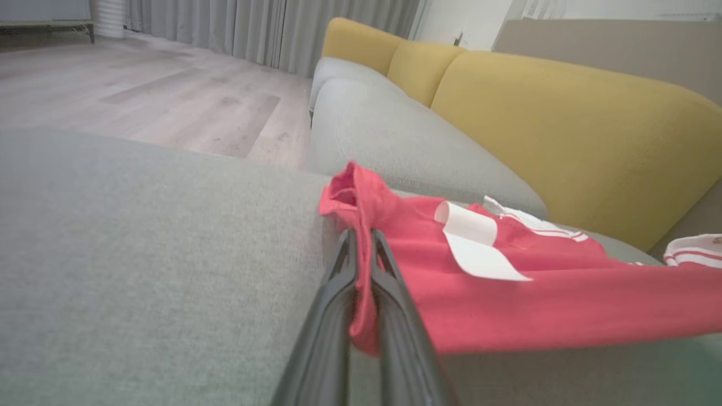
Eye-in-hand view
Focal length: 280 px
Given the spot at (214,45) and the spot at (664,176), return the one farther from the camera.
The spot at (214,45)
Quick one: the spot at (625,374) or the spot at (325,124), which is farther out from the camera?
The spot at (325,124)
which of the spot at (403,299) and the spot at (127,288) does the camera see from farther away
The spot at (127,288)
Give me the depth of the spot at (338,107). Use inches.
34.2 inches
